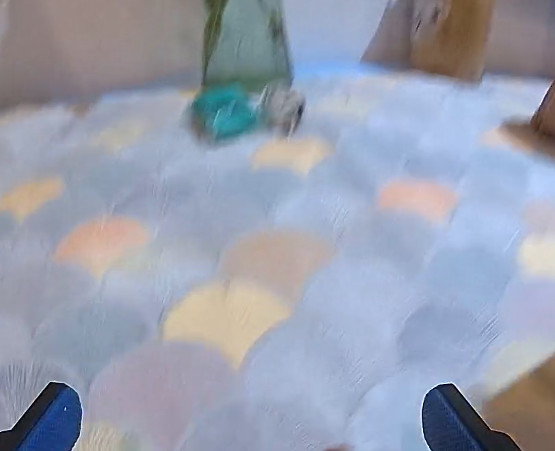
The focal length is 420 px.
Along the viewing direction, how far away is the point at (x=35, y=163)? 29cm, roughly.
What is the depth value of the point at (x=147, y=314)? 18cm from the camera.
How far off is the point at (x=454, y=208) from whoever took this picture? Estimated at 25cm.
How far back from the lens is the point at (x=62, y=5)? 35cm from the camera.
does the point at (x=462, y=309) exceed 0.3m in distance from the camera no
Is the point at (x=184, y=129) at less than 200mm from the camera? no
